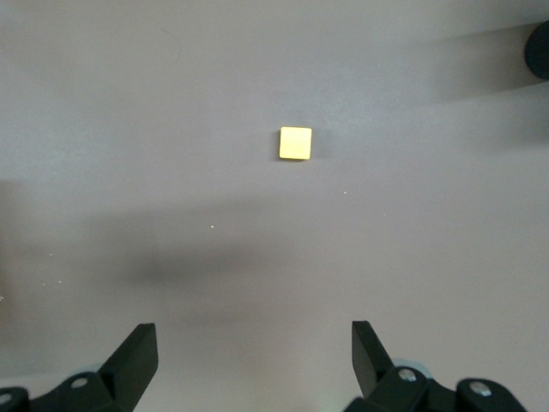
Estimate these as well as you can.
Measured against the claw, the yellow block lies right.
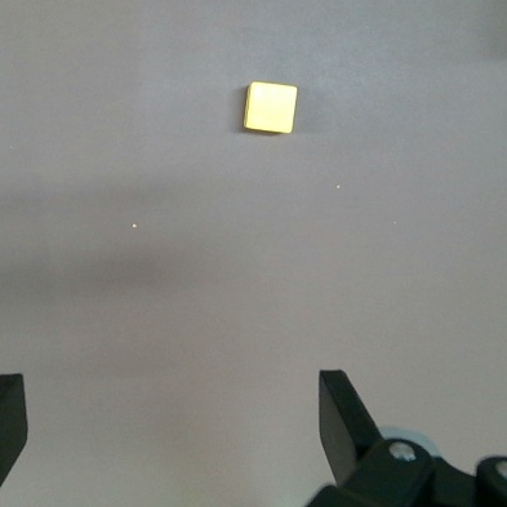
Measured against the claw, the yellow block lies right.
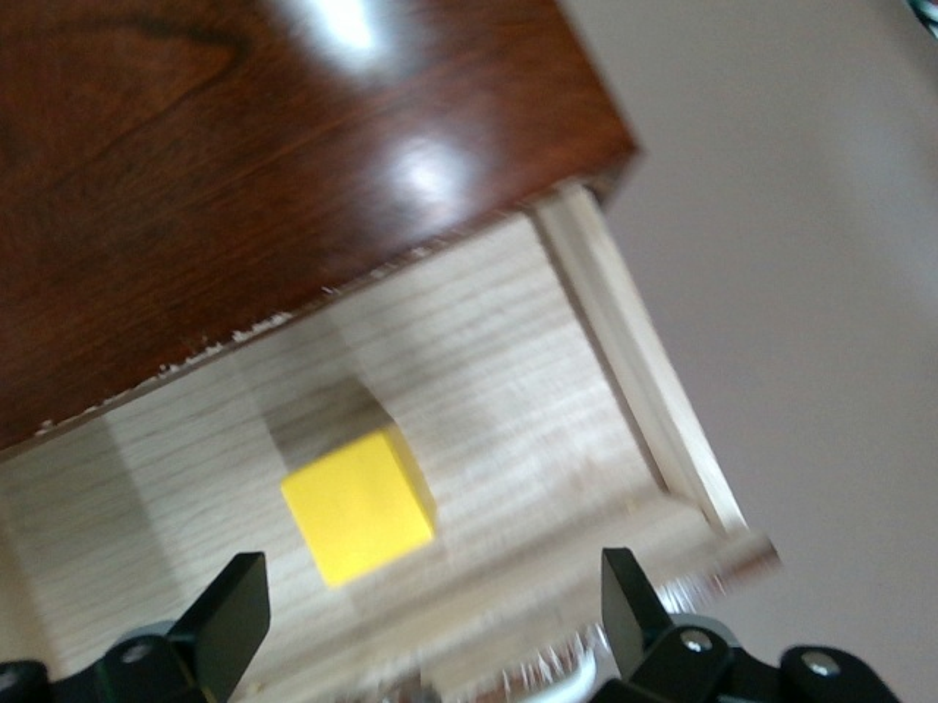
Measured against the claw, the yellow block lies left.
